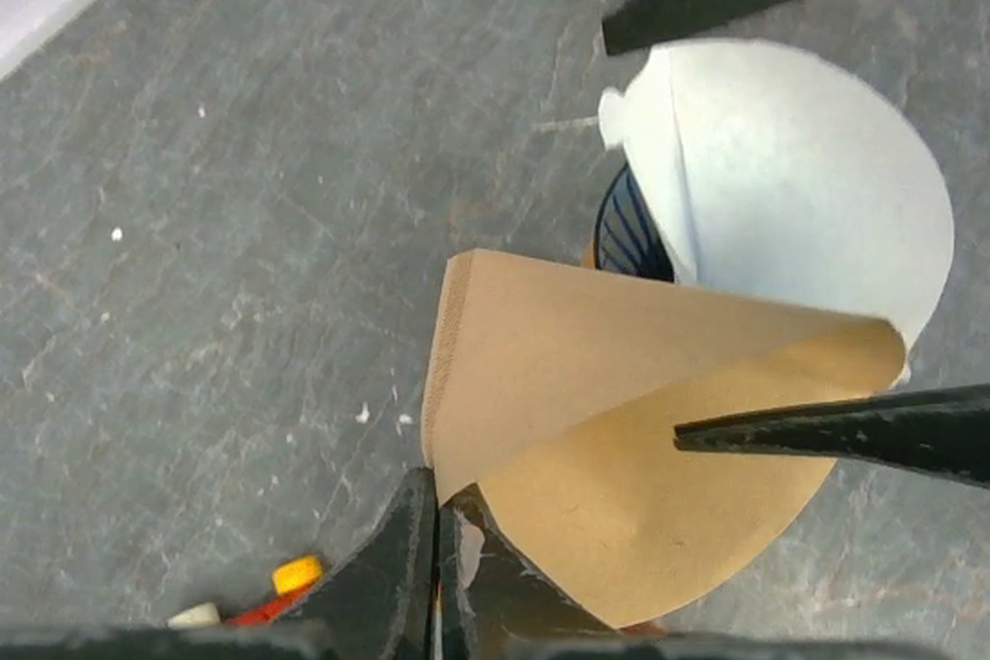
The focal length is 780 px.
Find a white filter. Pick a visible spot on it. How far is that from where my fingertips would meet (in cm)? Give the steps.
Where the fingertips would meet: at (438, 482), depth: about 14.9 cm
White filter: at (783, 165), depth: about 25.6 cm
Ahead = object depth - fingertip depth = 25.6 - 14.9 = 10.7 cm
Right of the fingertips: about 11.2 cm
Down from the fingertips: about -9.1 cm
Straight-line distance = sqrt(ahead^2 + right^2 + down^2) = sqrt(10.7^2 + 11.2^2 + (-9.1)^2) = 18.0 cm
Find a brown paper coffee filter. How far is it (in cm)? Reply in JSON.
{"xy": [581, 356], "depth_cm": 15.7}
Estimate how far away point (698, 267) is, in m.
0.29
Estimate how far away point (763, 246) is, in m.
0.27
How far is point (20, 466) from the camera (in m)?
0.47
